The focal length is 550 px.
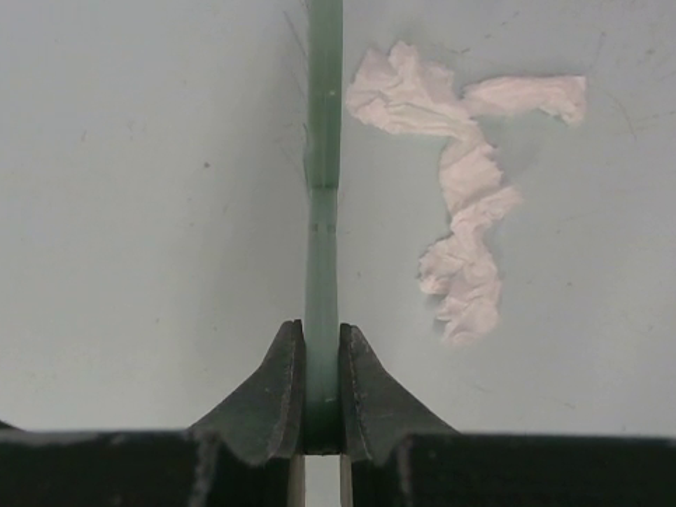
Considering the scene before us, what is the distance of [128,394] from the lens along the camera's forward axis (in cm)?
41.9

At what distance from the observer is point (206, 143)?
42.4 centimetres

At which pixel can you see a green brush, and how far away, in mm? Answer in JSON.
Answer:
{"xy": [324, 144], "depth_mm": 168}

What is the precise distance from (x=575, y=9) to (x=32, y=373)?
50.0cm

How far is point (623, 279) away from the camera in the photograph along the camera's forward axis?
1.290ft

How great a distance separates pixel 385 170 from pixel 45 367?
308 millimetres

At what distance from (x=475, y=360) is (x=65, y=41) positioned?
0.407 metres

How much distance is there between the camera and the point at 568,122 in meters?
0.403

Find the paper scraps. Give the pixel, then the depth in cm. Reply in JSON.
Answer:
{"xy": [465, 199], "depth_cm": 40.4}

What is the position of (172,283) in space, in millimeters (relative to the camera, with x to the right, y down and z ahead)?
(-128, 23, 420)

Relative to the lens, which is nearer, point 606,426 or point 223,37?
point 606,426

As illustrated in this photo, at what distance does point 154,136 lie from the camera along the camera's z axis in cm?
42.8

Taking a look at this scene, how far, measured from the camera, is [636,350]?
39.0cm

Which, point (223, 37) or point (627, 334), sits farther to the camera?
point (223, 37)

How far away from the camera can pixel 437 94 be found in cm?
41.1

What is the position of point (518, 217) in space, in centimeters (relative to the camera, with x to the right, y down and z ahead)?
(13.1, -2.6, 40.1)

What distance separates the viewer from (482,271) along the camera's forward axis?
400 millimetres

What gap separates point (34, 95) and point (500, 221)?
1.245 ft
